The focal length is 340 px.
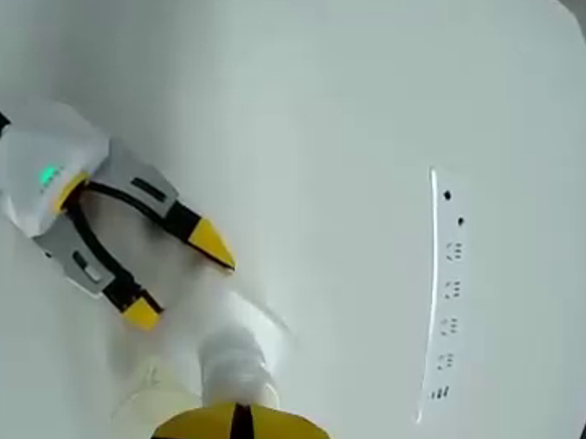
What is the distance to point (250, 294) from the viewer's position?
0.283 metres

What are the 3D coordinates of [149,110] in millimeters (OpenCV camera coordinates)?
(-119, -96, 264)

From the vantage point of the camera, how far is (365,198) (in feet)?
1.030

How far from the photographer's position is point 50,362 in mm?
231

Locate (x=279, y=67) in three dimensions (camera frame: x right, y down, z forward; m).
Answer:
(-0.008, -0.142, 0.296)

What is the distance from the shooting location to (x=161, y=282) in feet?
0.864

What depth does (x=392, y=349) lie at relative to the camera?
0.321 metres

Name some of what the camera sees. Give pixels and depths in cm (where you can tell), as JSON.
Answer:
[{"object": "blurred white pump", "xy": [237, 366]}, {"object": "power strip", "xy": [444, 295], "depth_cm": 33.9}, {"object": "counter", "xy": [308, 72], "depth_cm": 30.3}]

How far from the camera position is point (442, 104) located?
0.346 m

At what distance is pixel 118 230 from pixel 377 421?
32.7 centimetres

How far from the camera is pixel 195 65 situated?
275 millimetres

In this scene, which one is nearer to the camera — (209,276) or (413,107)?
(209,276)

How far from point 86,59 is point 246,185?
0.639ft

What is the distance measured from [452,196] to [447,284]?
9.3 centimetres

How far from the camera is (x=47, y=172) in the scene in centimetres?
16.0

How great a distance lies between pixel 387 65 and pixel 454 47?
0.123m

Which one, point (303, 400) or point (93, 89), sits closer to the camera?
point (93, 89)
